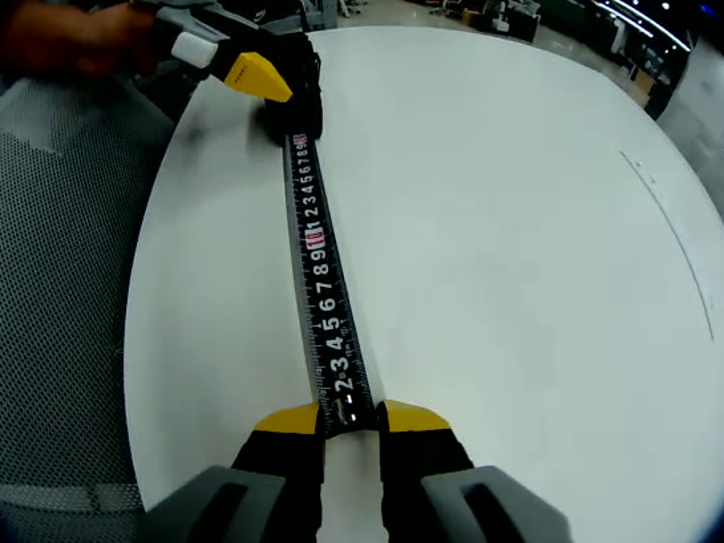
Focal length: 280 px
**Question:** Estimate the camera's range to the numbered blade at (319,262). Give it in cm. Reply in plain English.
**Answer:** 15.1 cm from the camera.

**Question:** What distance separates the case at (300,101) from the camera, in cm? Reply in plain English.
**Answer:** The camera is 17.8 cm from the case at (300,101).

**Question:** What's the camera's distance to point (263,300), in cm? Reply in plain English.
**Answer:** Its depth is about 15.2 cm.

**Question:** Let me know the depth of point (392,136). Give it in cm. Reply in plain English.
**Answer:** That's 21.7 cm.

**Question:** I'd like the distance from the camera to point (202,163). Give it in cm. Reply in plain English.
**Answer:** Point (202,163) sits about 20.9 cm away.

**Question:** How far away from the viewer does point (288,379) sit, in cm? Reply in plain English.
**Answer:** I'd estimate 13.2 cm.

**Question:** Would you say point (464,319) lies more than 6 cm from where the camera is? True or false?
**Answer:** True

